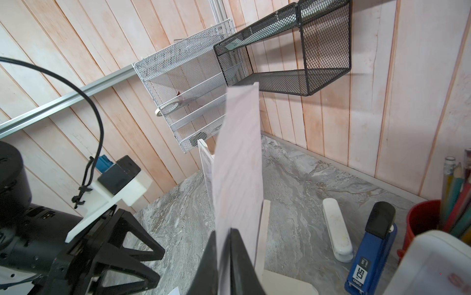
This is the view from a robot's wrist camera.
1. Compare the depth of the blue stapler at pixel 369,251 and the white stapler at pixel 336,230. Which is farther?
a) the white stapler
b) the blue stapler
a)
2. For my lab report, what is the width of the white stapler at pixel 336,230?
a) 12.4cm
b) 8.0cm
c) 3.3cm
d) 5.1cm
c)
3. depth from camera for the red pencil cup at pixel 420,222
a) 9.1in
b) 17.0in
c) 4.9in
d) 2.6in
a)
